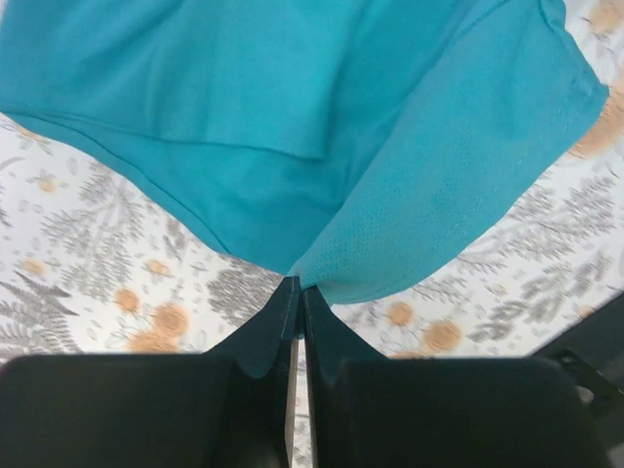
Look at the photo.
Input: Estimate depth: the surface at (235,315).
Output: About 12.4 inches.
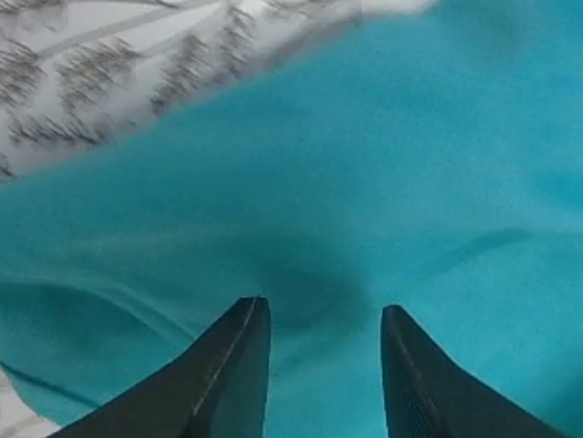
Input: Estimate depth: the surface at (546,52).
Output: About 5.5 inches.
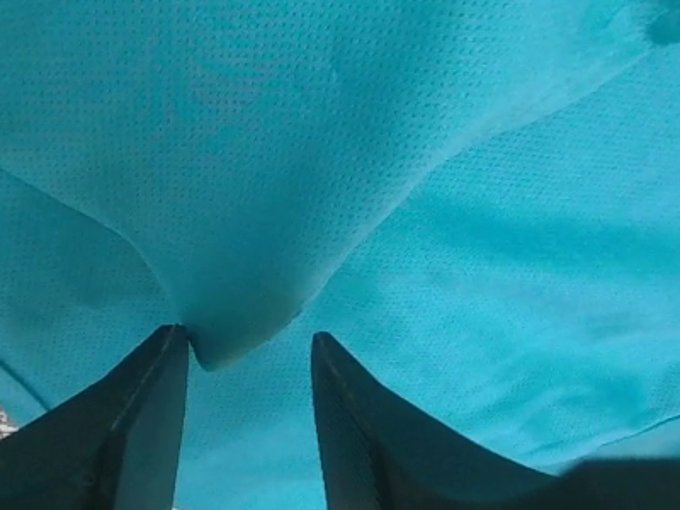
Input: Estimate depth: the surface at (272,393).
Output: About 7.4 inches.
